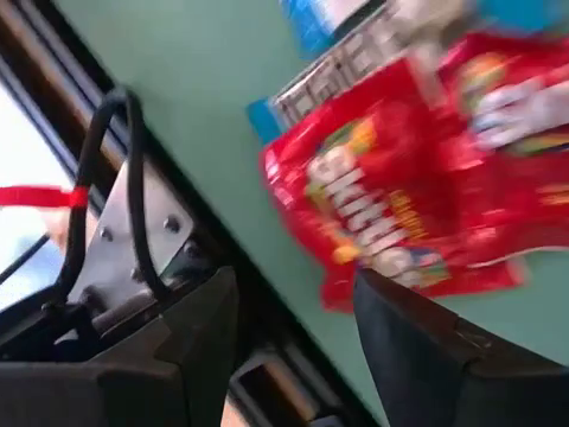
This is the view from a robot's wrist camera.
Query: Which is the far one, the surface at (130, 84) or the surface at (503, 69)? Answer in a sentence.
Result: Of the surface at (130, 84) and the surface at (503, 69), the more remote from the camera is the surface at (130, 84).
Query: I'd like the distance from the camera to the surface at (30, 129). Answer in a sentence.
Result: The distance between the camera and the surface at (30, 129) comes out to 10.8 in.
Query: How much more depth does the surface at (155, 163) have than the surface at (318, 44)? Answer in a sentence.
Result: The range offset of the surface at (155, 163) beyond the surface at (318, 44) is 2.8 in.
